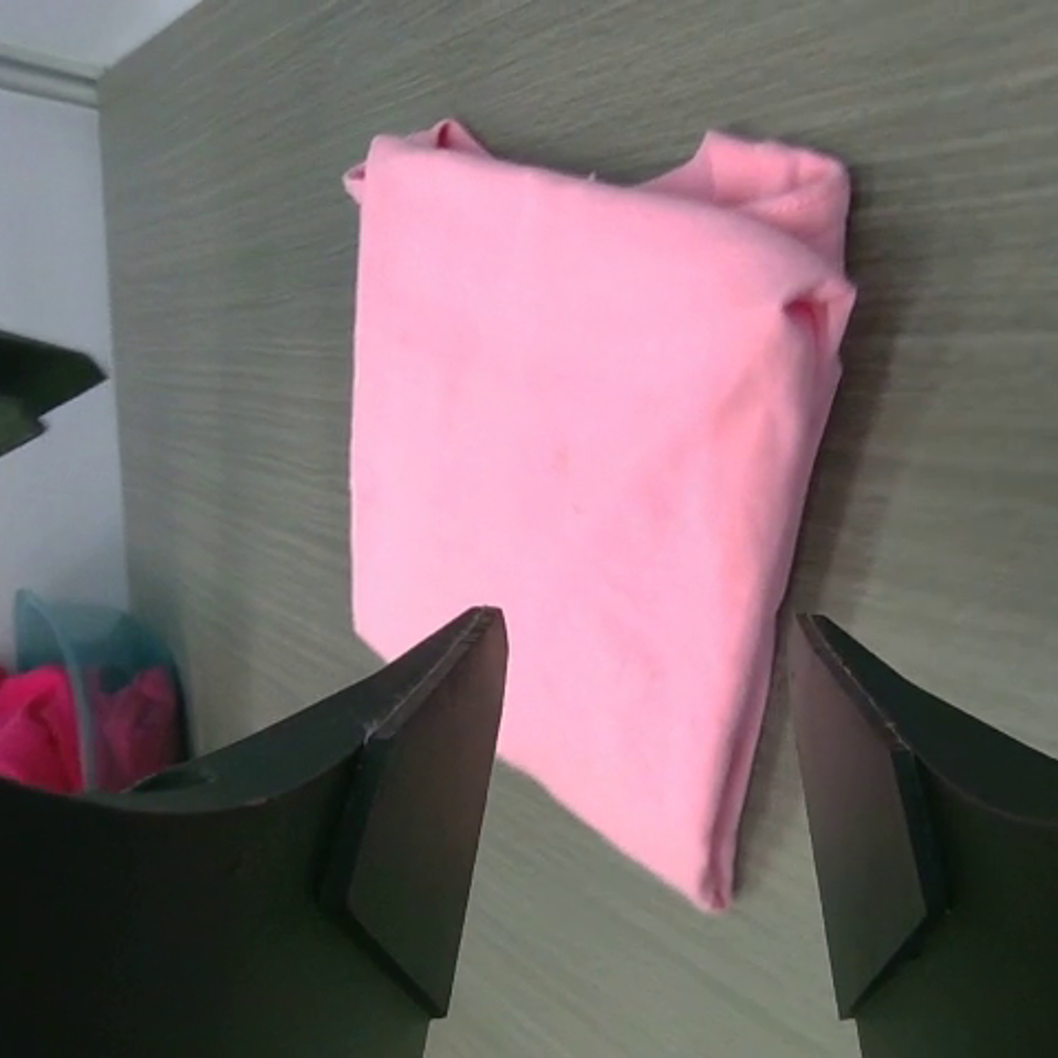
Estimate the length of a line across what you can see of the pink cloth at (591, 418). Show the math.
True size ≈ 20.7 cm
Opposite edges: (575, 813), (601, 183)
Size in the image = √((601 - 575)² + (813 - 183)²) = 631 px
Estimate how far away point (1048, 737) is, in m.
0.210
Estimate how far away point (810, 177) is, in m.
0.229
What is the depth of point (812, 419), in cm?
21.9
